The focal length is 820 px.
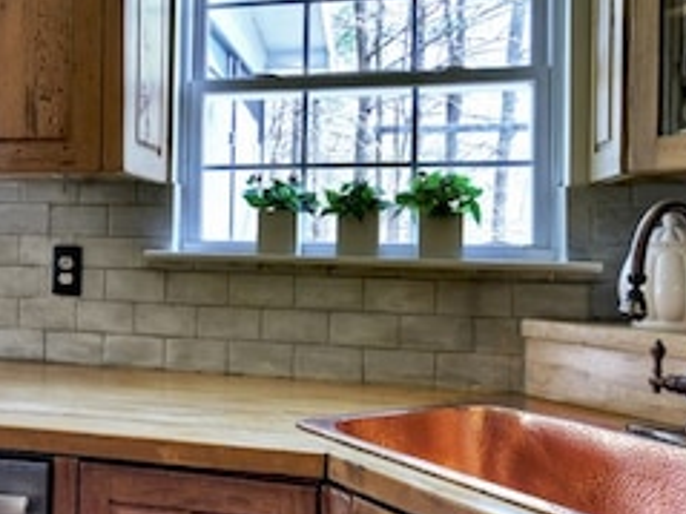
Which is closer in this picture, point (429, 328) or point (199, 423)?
point (199, 423)

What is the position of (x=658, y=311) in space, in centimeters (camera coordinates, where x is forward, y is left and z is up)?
(181, -60, -10)

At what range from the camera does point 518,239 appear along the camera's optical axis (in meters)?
2.16

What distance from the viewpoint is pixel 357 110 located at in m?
2.22

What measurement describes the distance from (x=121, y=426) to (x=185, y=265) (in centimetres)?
74

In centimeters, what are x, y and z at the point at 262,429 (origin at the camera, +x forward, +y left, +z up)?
(147, 15, -30)

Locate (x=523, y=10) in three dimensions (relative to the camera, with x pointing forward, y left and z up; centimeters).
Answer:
(217, -43, 62)

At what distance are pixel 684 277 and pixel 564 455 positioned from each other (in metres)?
0.44

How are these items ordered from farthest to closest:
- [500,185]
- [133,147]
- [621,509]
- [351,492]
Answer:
[500,185] > [133,147] > [621,509] > [351,492]

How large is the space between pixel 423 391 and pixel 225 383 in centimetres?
45

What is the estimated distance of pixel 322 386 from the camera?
1993 mm

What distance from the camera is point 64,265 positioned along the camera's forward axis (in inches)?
83.7

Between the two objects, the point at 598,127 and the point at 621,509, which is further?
the point at 598,127

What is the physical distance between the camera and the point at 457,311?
2042mm

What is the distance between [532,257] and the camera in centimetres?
212

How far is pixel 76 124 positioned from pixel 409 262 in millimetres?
842

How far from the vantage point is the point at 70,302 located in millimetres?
2132

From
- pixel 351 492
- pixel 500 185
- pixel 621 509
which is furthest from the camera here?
pixel 500 185

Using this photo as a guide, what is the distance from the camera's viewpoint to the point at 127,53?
1.78 m

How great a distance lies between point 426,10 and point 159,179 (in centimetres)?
82

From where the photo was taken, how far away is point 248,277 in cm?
209

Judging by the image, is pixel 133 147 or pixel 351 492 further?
pixel 133 147

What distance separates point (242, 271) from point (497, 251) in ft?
2.06
